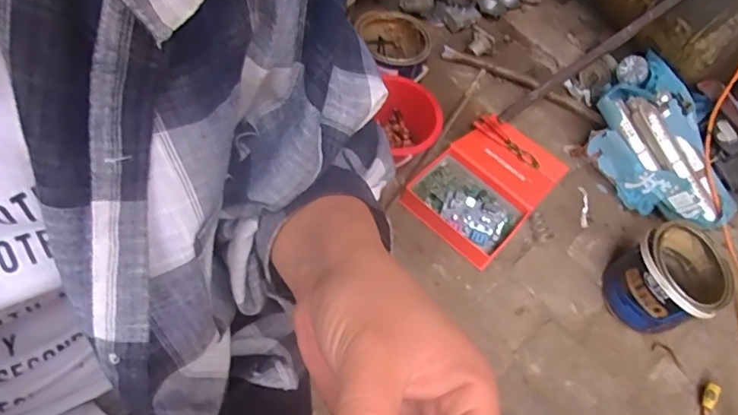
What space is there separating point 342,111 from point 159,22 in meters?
0.133

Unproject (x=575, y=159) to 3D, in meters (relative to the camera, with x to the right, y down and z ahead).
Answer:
(0.464, -0.108, 1.110)

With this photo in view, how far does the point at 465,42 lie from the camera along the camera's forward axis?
1.254 m

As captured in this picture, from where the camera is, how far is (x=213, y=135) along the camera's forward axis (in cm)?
23.6

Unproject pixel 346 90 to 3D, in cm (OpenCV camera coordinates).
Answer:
(-1.3, -7.0, 30.7)

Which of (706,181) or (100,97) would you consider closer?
(100,97)

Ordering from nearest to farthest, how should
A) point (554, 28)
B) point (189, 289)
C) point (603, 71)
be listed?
point (189, 289)
point (603, 71)
point (554, 28)

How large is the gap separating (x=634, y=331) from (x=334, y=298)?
87.2 cm

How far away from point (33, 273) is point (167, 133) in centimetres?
8.5

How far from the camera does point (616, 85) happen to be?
1.078 m

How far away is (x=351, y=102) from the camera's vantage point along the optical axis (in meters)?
0.302

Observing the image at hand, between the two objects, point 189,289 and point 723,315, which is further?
point 723,315

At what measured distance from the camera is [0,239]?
0.738 feet

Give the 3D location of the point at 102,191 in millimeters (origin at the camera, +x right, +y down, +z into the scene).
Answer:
(-108, -6, 215)

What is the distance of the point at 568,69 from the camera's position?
3.380 ft

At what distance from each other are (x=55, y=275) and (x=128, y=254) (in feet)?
0.122

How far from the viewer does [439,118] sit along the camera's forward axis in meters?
0.950

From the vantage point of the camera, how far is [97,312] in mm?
227

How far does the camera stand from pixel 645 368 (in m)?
0.862

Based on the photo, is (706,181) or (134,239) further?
(706,181)

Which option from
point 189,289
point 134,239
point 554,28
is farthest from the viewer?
point 554,28

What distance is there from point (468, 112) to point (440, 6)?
1.049 feet

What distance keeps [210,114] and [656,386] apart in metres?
0.904
